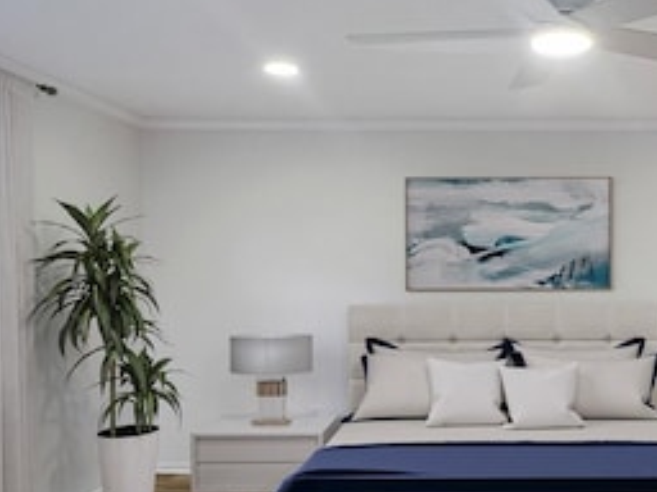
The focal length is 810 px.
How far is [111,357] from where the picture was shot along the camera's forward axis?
14.5ft

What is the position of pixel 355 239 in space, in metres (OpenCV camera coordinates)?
(0.21, -0.04, 5.47)

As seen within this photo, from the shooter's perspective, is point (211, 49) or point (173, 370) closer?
point (211, 49)

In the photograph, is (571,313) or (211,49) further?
(571,313)

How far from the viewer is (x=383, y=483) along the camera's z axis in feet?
10.6

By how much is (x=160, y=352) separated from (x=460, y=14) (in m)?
3.45

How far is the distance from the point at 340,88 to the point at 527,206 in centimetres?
156

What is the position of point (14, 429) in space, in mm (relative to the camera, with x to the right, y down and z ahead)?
(-1371, 834, 4015)

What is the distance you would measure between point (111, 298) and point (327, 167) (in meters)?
1.76

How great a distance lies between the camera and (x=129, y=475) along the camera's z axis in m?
4.33

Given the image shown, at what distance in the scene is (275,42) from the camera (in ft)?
11.9

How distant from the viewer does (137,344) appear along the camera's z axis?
5.68 metres

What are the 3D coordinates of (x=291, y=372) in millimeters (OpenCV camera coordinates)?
(-190, 775, 5068)

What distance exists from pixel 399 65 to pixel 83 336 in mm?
2141

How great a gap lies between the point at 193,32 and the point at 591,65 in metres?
1.80

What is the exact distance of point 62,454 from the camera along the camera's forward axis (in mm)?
4746

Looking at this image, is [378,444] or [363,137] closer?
[378,444]

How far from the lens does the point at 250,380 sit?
18.3ft

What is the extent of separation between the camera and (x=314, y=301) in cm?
553

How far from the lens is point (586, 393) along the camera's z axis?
437 centimetres

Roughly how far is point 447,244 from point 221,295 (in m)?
1.54
